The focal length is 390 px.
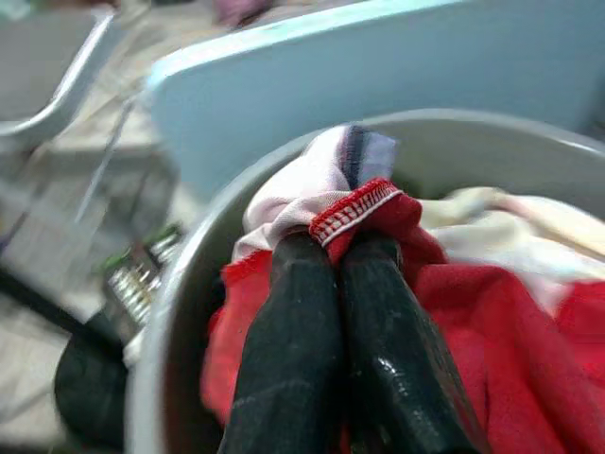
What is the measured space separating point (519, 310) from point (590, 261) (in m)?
0.18

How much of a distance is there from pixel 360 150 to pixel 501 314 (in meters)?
0.06

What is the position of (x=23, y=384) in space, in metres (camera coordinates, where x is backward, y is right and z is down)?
(-0.822, -0.612, 0.338)

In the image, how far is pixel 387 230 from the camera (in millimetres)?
88

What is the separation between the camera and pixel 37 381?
2.700 feet

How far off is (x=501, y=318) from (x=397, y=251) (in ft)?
0.12

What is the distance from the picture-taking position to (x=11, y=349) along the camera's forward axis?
2.839 feet

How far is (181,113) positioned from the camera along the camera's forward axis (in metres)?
0.27

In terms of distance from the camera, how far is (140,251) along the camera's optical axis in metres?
0.79

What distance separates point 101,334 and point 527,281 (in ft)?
2.42

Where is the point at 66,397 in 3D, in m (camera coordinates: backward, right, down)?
(-0.773, -0.487, 0.345)

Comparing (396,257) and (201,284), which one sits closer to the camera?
(396,257)

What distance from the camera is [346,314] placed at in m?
0.07

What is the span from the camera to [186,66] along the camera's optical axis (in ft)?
0.83

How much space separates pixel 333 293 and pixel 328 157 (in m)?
0.05

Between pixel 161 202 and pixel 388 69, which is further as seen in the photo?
pixel 161 202

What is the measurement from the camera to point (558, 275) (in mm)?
228

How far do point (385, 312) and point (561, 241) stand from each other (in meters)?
0.24

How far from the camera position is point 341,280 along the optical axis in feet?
0.24

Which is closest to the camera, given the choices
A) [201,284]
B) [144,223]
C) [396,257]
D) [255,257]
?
[396,257]

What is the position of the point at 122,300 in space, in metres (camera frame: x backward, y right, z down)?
(-0.733, -0.353, 0.139)

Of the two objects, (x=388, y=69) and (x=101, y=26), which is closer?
(x=388, y=69)

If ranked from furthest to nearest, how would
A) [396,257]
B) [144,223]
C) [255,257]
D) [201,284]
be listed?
[144,223] > [201,284] > [255,257] > [396,257]
